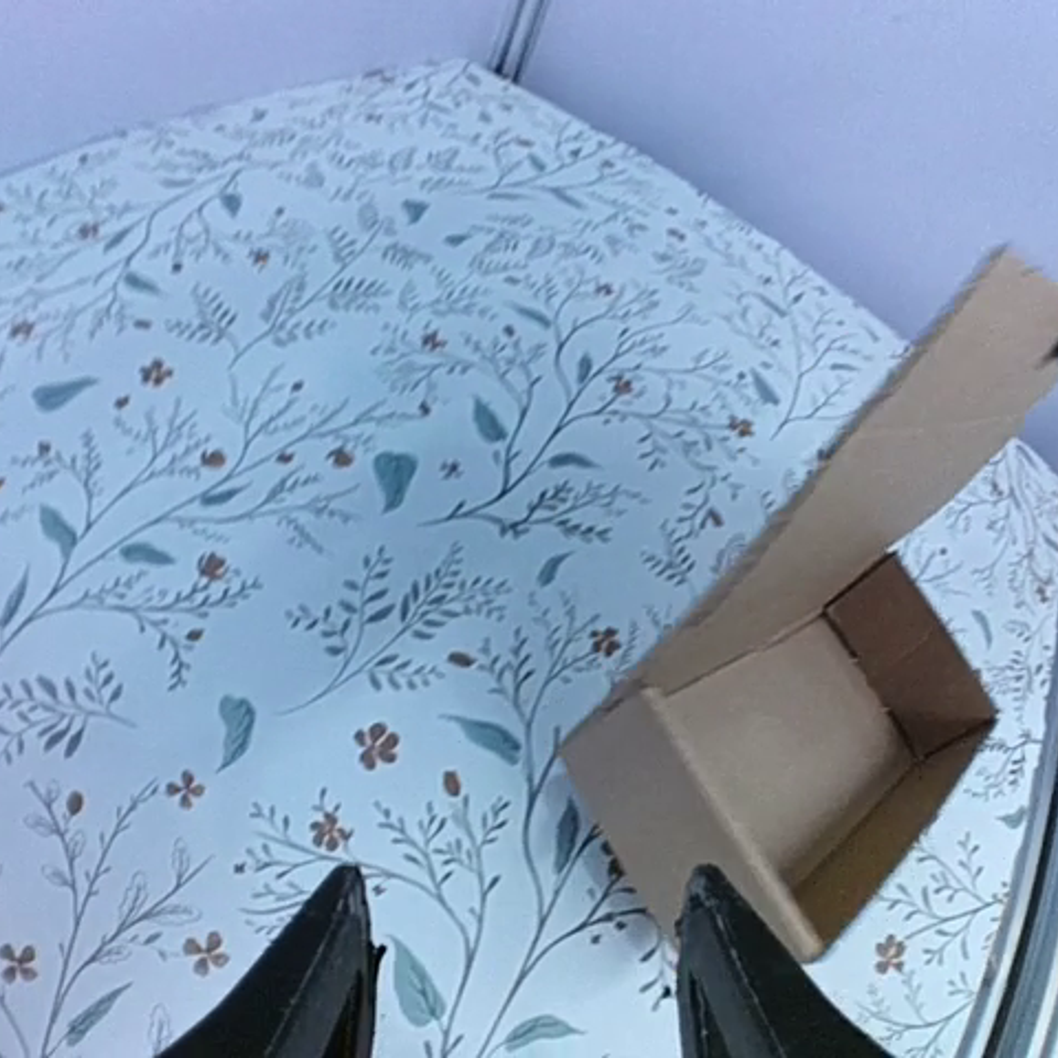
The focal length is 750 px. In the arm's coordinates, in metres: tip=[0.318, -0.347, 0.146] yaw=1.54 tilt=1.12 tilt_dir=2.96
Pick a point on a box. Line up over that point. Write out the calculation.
Box: pixel (792, 737)
Where the gripper would land: (380, 963)
Offset right in the picture ≈ 0.157 m
Offset up in the picture ≈ 0.090 m
Picture right, in the arm's axes = (cos(yaw), sin(yaw)) = (cos(1.54), sin(1.54)) = (0.031, 1.000)
Picture up, in the arm's axes = (-sin(yaw), cos(yaw)) = (-1.000, 0.031)
Move = offset right * picture right + offset up * picture up = 0.157 * (0.031, 1.000) + 0.090 * (-1.000, 0.031) = (-0.085, 0.160) m
Target = tip + move = (0.318, -0.347) + (-0.085, 0.160) = (0.233, -0.187) m
Distance to move = sqrt((-0.085)^2 + 0.160^2) = 0.181 m
Lined up before moving (within 0.02 m)? 0.181 >= 0.02, so no
